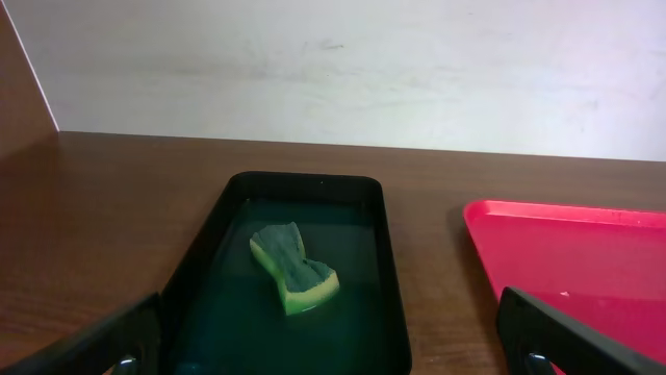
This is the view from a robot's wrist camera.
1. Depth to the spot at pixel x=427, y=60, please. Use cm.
55.4 cm
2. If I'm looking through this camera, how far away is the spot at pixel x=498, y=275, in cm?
34.8 cm
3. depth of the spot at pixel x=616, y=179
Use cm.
54.6 cm
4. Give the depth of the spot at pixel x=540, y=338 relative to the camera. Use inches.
3.0 in
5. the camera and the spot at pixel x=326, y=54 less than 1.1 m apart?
yep
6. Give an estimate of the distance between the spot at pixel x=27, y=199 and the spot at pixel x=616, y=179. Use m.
0.880 m
